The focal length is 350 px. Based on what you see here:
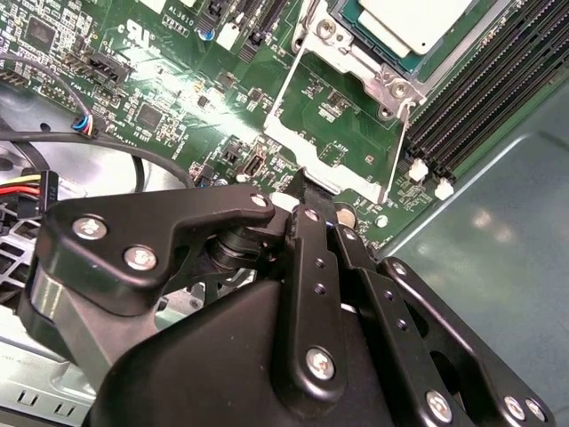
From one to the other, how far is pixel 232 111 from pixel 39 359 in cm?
15.3

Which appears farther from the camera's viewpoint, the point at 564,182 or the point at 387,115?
the point at 387,115

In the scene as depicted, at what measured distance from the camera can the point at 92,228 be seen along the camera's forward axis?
7.0 centimetres

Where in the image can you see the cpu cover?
(320, 169)

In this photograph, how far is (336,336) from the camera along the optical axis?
7.2 centimetres

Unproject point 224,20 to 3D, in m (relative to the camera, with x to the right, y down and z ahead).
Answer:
(-0.025, -0.081, 0.148)

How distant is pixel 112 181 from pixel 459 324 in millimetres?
205

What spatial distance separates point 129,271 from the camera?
0.216 feet

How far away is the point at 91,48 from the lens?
0.166 m

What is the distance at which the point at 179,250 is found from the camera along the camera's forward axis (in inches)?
3.77

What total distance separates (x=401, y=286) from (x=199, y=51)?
13.9 cm

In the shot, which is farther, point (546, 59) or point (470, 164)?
point (470, 164)

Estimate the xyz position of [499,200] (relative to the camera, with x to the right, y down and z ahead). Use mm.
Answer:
(110, -6, 177)

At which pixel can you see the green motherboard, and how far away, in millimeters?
(177, 80), 175 millimeters

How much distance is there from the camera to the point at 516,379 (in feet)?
0.299

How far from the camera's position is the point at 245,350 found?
6.7 cm

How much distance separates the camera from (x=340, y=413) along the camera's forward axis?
0.208 feet

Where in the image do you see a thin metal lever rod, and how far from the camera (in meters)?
(398, 149), 0.188 meters

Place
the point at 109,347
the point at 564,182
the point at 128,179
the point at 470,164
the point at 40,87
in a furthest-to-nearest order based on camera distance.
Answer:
1. the point at 128,179
2. the point at 470,164
3. the point at 40,87
4. the point at 564,182
5. the point at 109,347

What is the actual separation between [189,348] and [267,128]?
0.465 feet
